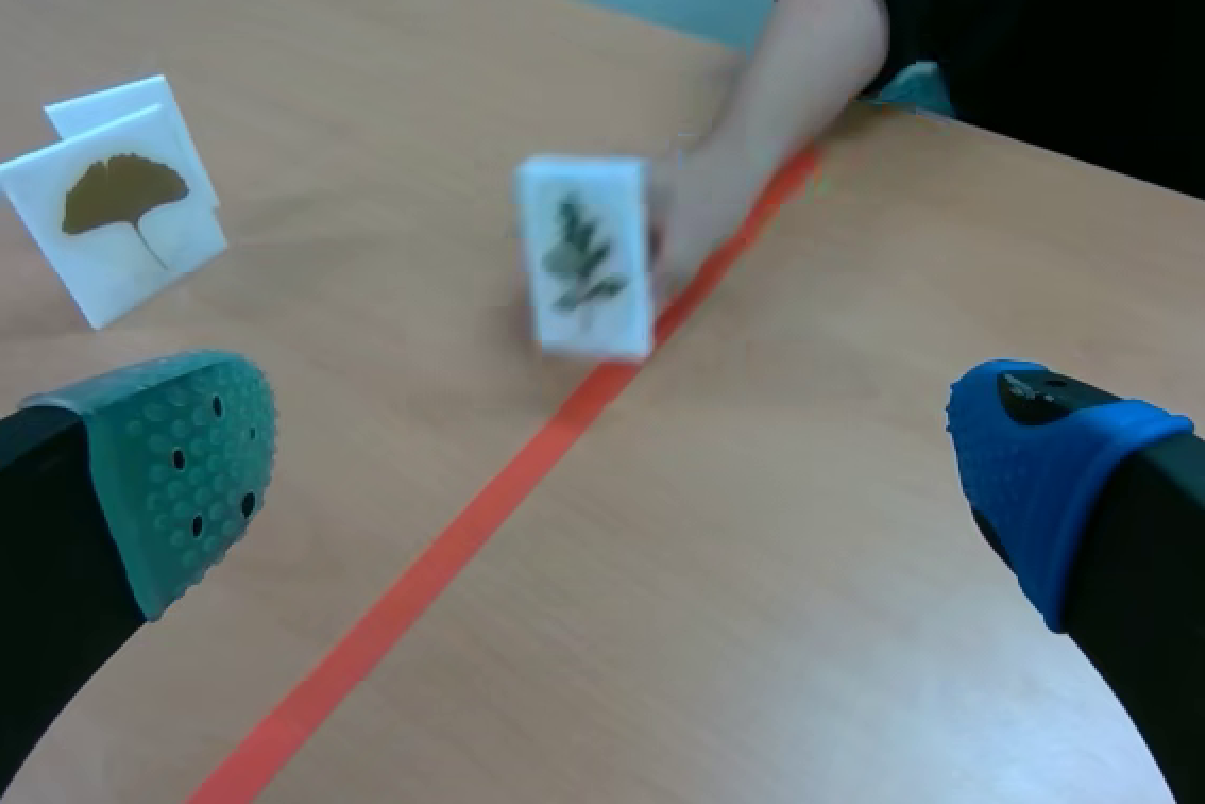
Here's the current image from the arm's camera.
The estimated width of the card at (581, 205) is 2.3 inches.
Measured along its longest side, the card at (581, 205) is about 3.8 inches.
